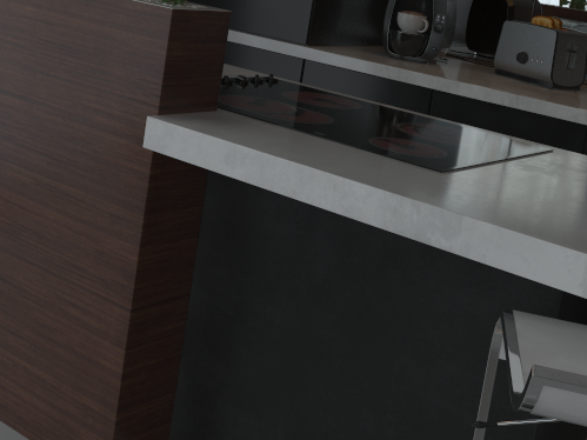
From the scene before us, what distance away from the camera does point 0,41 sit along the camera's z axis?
2.18m

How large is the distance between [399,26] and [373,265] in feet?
5.92

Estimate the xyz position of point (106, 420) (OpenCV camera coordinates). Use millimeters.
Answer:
(-372, 393, 2118)

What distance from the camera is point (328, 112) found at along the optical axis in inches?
88.9

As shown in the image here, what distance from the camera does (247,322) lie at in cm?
211

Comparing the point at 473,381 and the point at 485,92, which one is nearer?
the point at 473,381

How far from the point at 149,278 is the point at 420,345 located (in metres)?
0.54

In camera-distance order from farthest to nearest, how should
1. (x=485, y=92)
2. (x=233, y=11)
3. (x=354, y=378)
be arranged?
1. (x=233, y=11)
2. (x=485, y=92)
3. (x=354, y=378)

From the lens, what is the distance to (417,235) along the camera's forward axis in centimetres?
162

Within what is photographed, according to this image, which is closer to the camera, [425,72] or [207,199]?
[207,199]

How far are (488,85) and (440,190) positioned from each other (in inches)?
63.4

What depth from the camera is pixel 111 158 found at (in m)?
2.02

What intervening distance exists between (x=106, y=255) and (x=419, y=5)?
6.33 feet

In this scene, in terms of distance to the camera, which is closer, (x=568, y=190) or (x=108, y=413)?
(x=568, y=190)

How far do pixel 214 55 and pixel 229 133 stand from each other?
22 centimetres

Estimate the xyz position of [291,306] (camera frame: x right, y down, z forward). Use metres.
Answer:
(-0.01, 0.16, 2.04)

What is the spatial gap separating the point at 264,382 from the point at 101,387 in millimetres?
323

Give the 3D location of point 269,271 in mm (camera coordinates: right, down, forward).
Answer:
(-47, 97, 2058)

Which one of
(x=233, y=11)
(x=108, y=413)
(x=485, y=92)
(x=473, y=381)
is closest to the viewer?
(x=473, y=381)

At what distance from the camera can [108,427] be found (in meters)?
2.12

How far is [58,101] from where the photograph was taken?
2.09 metres

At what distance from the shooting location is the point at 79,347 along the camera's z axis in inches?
84.3

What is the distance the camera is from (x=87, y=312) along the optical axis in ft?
6.94
